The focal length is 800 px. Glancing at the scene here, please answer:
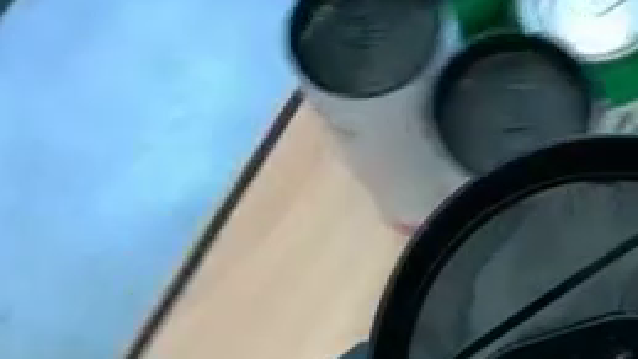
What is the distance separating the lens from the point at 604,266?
0.276 ft

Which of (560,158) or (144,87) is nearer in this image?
(560,158)

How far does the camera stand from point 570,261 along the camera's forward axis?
0.09 metres

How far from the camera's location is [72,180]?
5.141 ft

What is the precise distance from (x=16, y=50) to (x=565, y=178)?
5.864ft

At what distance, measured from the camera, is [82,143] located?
1600mm

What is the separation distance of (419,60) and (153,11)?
1.51 m

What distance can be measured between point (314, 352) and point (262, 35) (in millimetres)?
1267

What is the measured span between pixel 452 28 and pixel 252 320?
20.3cm

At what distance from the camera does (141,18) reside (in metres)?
1.71

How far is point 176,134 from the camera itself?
1.55 m

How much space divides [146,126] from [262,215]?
1184mm

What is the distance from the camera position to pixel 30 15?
1.78 metres

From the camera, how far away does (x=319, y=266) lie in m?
0.41

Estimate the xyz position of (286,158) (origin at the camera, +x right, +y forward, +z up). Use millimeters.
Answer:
(-15, 444, 11)

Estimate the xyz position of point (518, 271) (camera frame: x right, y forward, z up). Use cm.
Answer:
(2.2, 8.7, -1.0)

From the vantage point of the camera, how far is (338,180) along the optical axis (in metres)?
0.43

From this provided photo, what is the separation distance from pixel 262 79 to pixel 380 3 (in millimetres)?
1296

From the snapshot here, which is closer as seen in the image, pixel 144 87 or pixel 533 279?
pixel 533 279

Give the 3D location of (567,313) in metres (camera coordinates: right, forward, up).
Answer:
(0.027, 0.084, -0.015)
